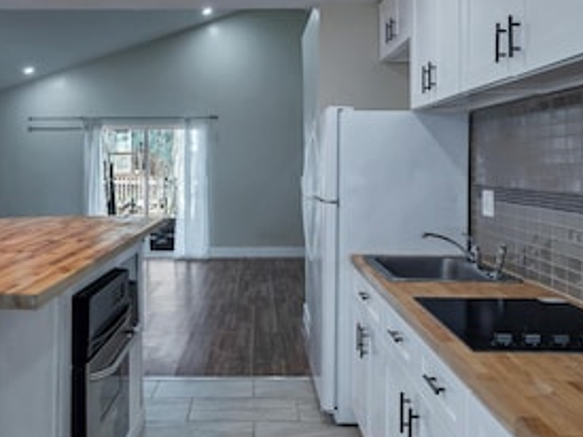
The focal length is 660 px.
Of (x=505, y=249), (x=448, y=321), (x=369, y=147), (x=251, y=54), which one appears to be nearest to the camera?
(x=448, y=321)

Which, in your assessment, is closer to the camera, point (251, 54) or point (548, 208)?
point (548, 208)

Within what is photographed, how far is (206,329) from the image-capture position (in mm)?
5231

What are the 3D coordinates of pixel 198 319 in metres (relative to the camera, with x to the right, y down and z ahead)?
(-0.80, 0.84, 5.59)

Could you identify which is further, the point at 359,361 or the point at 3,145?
the point at 3,145

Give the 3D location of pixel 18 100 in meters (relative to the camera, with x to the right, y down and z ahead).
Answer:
(-4.01, -1.73, 9.26)

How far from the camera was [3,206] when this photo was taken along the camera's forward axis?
31.0ft

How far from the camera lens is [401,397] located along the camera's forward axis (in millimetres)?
2186

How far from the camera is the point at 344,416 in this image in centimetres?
334

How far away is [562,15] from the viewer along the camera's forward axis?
5.15 ft

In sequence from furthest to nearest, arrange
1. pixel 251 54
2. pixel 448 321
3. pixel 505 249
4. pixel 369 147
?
1. pixel 251 54
2. pixel 369 147
3. pixel 505 249
4. pixel 448 321

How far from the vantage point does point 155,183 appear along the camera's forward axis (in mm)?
9305

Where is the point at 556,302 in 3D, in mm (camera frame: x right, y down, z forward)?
(824, 255, 2141)

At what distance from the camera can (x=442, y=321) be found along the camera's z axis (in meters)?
1.98

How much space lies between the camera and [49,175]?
9316 mm

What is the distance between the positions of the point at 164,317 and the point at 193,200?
366 centimetres

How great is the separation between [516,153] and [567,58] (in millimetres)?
1101

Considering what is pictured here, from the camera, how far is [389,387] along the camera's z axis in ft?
7.86

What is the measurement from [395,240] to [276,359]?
160 centimetres

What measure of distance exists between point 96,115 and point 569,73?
8.20 metres

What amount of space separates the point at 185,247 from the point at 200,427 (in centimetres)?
601

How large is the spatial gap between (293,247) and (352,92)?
553 centimetres

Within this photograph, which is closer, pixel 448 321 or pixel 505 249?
pixel 448 321
